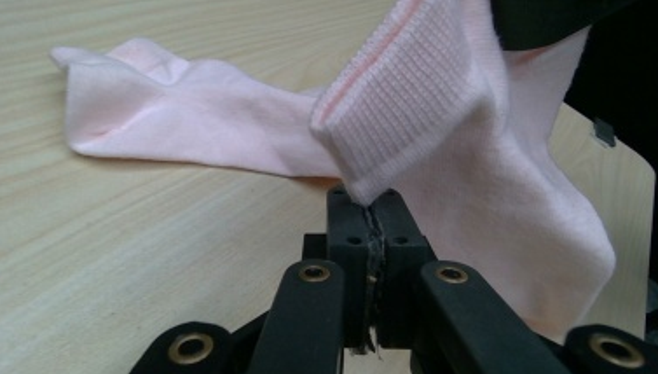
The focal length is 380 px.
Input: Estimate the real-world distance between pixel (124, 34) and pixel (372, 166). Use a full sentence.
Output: The vector from pixel (124, 34) to pixel (372, 166) has a length of 208 mm.
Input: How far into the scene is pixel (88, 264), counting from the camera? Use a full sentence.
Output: The camera is separated from pixel (88, 264) by 134 mm.
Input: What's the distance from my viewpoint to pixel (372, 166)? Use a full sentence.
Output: The z-distance from the camera to pixel (372, 166) is 91 mm.
